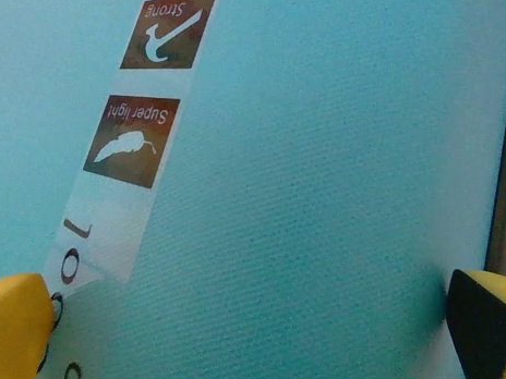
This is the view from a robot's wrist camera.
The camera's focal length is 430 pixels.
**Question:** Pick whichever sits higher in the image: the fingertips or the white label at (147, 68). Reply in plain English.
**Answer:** The white label at (147, 68) is higher in the image.

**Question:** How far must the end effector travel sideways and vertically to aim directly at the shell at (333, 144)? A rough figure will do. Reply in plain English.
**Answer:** Pointing the fingers straight at the shell at (333, 144) calls for a shift of 0.02 metres right and 0.03 metres up.

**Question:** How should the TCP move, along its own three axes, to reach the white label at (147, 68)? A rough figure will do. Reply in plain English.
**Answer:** The hand-frame displacement from the fingertips to the white label at (147, 68) is 0.03 metres left, 0.04 metres up and 0.05 metres forward.

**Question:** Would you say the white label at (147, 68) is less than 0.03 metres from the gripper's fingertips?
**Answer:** No.

